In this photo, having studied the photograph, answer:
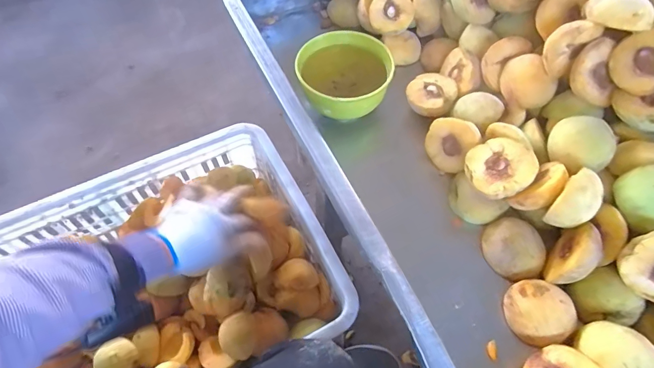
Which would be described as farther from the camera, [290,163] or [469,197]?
[290,163]

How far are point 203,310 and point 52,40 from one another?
1.03 meters

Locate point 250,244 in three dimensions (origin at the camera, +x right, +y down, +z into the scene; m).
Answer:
(-0.096, 0.076, 0.494)

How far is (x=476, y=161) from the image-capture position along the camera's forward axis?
1.237 feet

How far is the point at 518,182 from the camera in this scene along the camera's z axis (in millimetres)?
360

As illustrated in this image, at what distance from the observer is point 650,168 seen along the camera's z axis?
0.34 meters

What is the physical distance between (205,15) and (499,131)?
44.17 inches

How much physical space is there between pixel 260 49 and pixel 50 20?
3.724ft

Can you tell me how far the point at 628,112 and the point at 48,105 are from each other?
1.19m

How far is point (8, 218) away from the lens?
1.755 ft

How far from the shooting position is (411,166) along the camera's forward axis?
1.564ft

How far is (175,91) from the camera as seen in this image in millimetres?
993

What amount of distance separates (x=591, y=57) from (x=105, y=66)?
1.10 meters

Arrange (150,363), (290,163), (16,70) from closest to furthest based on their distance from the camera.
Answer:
(150,363) < (290,163) < (16,70)

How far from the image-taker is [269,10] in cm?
55.1

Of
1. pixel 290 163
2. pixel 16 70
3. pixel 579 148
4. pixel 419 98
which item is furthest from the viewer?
pixel 16 70

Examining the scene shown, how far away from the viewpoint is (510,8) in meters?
0.44

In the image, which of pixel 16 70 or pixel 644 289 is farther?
pixel 16 70

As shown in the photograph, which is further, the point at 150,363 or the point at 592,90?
the point at 150,363

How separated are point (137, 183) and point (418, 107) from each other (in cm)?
42.6

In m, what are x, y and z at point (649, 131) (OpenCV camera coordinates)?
(0.308, -0.050, 0.375)

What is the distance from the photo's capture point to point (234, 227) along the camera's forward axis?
50.5 cm

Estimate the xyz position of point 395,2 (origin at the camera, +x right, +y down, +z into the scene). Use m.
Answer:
(0.087, -0.229, 0.494)
